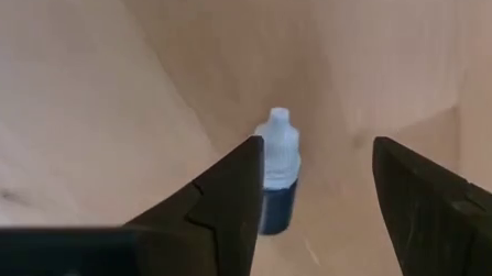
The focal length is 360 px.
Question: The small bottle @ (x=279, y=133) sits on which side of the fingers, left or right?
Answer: It's left for the small bottle @ (x=279, y=133).

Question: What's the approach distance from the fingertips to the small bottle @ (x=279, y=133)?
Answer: About 1.5 cm.

